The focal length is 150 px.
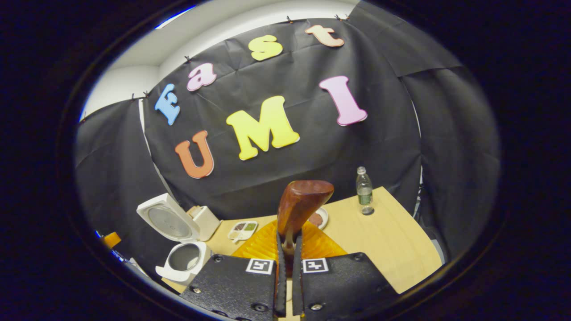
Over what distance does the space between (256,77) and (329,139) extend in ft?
1.89

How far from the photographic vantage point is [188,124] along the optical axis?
74.8 centimetres

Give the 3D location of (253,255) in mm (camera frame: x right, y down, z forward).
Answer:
(-22, 70, 76)

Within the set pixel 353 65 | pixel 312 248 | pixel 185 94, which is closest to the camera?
pixel 312 248

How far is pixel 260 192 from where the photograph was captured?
79.7 cm

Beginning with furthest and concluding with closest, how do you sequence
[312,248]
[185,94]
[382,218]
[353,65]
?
[185,94] > [353,65] > [382,218] > [312,248]

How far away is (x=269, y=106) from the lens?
27.79 inches

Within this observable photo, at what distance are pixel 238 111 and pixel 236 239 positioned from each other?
759 millimetres

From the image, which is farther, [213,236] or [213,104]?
[213,104]

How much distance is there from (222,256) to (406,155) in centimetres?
94.6

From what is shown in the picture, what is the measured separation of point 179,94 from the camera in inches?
27.26

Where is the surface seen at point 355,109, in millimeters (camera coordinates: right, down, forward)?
(350, -310, 622)

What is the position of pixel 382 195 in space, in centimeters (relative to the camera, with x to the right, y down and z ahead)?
(43.9, 16.8, 53.4)

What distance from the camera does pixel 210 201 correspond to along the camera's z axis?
0.83 meters

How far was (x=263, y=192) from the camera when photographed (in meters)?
0.79

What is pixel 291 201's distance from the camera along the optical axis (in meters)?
0.08

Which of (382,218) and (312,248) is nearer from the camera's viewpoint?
(312,248)

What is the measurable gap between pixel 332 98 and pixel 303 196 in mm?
716

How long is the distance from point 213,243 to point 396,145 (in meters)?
1.17

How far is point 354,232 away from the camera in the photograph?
416 millimetres

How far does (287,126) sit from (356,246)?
2.191ft

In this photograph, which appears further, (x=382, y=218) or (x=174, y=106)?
(x=174, y=106)

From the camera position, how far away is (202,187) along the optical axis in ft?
2.69
